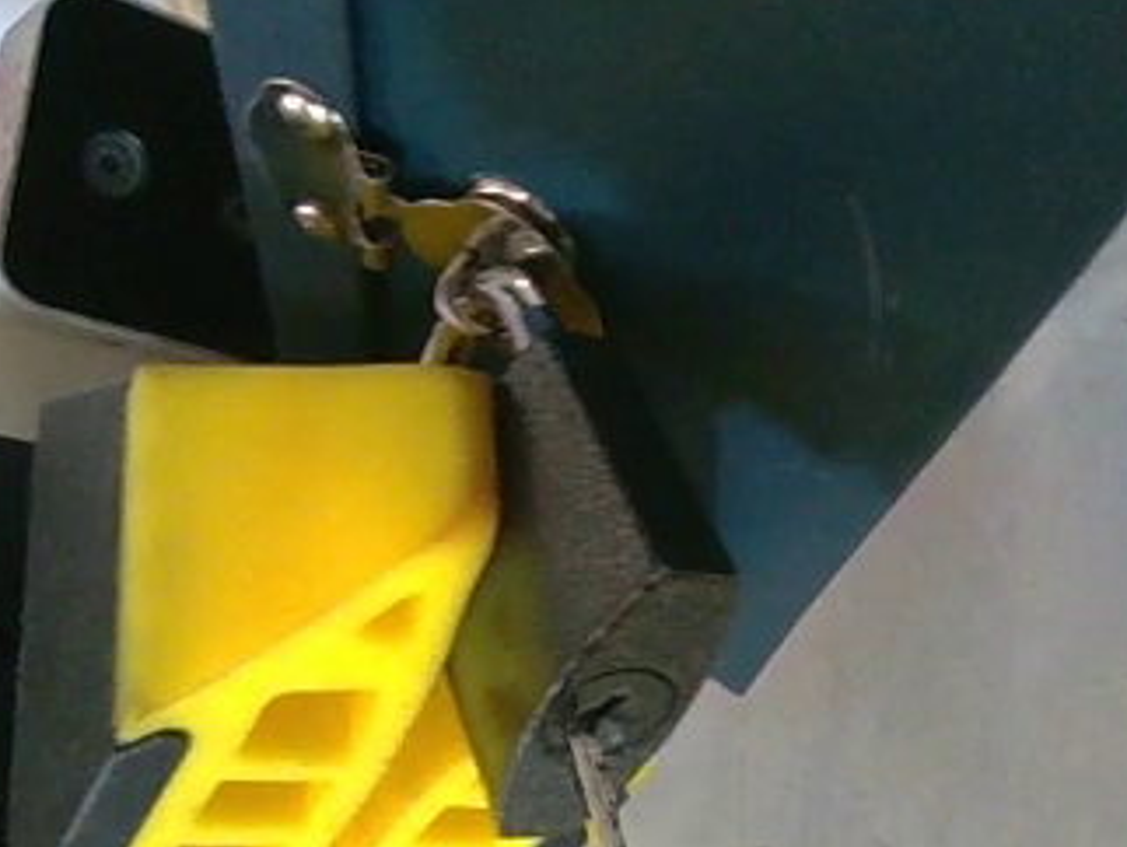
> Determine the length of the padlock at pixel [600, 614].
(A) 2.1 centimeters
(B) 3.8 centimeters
(B) 3.8 centimeters
